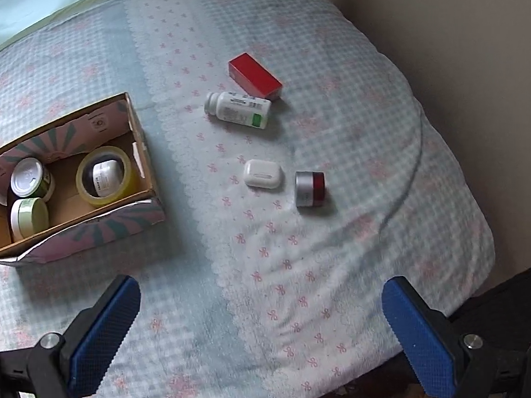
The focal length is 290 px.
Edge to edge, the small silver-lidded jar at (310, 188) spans 4.5 centimeters.
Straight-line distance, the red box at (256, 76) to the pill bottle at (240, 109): 7.9 centimeters.
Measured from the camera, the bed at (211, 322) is 36.5 centimeters away.
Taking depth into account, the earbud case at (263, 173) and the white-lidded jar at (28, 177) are 38.3 centimeters apart.
